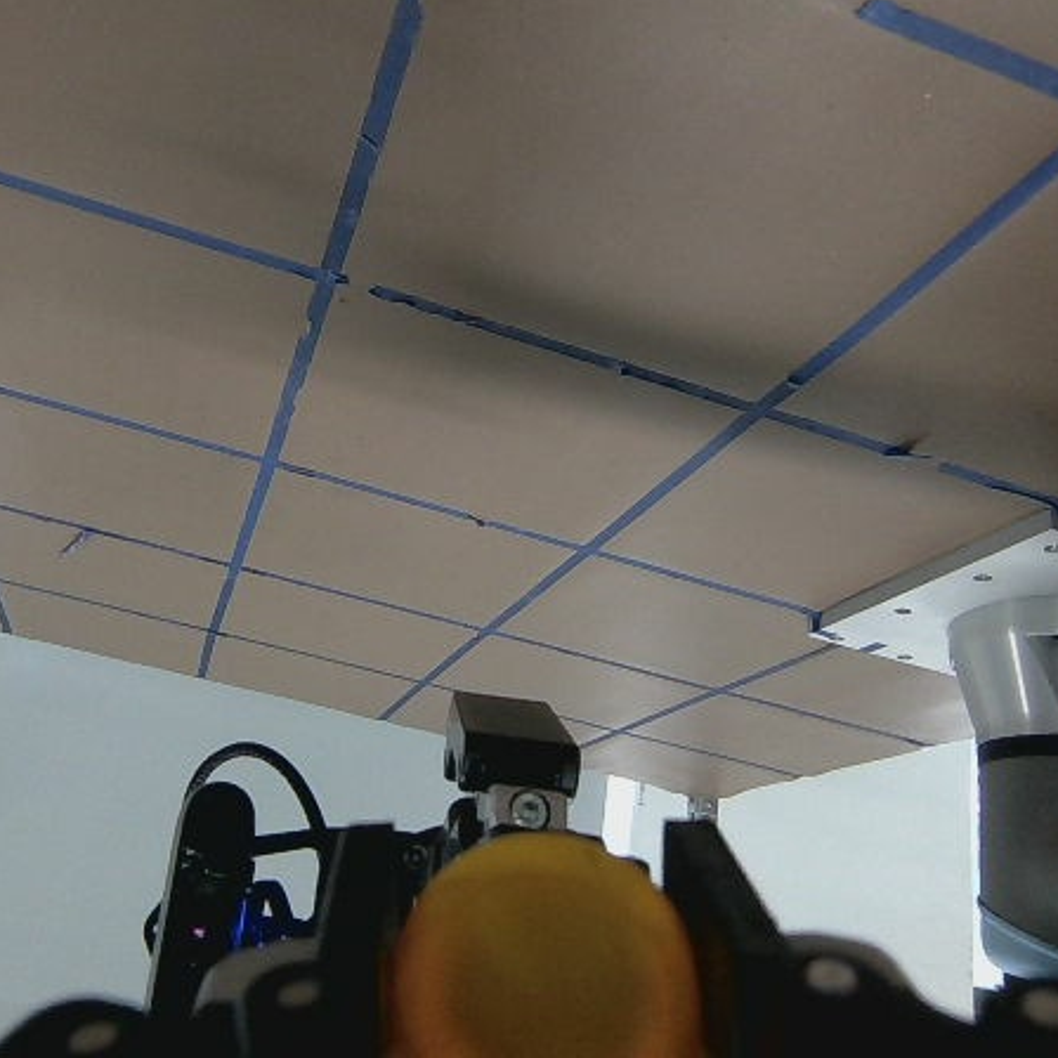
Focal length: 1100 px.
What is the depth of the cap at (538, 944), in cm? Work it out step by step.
True span ~ 3.6 cm
Edges: (397, 944), (690, 944)
Span in pixels = 690 - 397 = 293 px
Distance = focal length * true span / span in pixels = 1100 * 3.6 / 293 = 13.5 cm
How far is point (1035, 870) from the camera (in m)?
0.65
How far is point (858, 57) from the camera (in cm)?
37.4
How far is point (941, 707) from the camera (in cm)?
98.9
